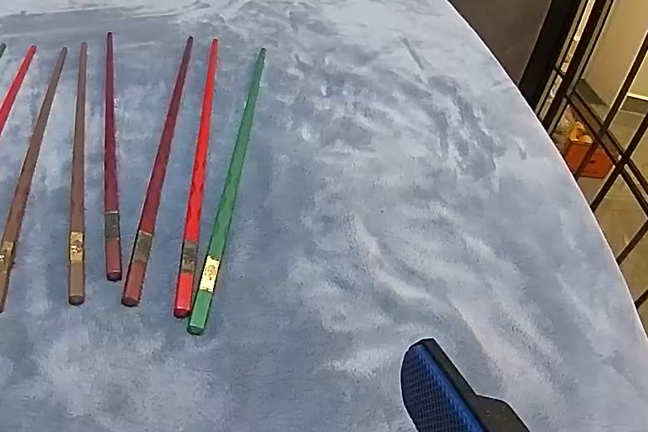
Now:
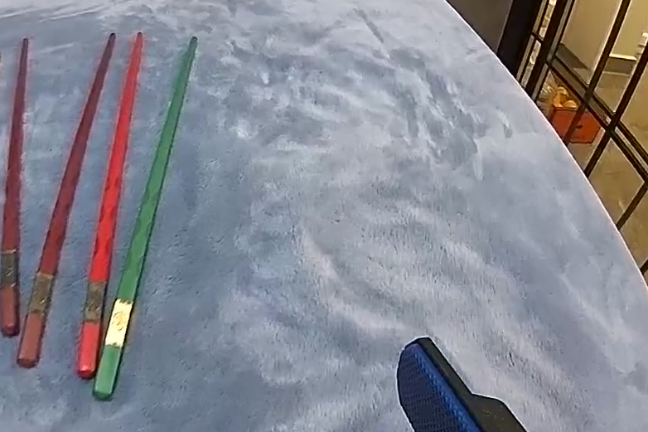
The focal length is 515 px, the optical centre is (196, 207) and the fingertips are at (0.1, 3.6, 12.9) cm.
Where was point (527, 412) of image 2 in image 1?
[524, 377]
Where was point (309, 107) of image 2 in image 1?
[360, 119]
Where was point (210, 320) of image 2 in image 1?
[281, 279]
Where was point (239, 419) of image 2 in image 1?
[304, 356]
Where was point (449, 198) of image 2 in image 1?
[470, 204]
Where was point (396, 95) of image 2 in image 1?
[431, 116]
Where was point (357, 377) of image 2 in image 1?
[394, 331]
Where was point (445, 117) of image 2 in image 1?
[470, 137]
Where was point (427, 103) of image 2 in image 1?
[457, 124]
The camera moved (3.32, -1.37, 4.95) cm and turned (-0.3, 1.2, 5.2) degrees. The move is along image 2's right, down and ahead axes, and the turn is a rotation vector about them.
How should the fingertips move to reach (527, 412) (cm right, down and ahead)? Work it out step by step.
In image 1: (524, 377)
Lens distortion: too large to triangulate
Depth by eye ≈ 15.5 cm
Right of the camera ≈ 12.6 cm
Down from the camera ≈ 7.8 cm
From the fingertips = (right, down, depth) − fingertips = (12.6, 7.8, 15.5) − (0.1, 3.6, 12.9) = (12.5, 4.2, 2.6) cm
Between the fingers? no
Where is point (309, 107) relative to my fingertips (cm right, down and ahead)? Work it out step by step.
In image 1: (360, 119)
Lens distortion: too large to triangulate
Depth by eye ≈ 27.9 cm
Right of the camera ≈ 6.3 cm
Down from the camera ≈ -5.6 cm
From the fingertips = (right, down, depth) − fingertips = (6.3, -5.6, 27.9) − (0.1, 3.6, 12.9) = (6.2, -9.2, 15.0) cm
Between the fingers? no
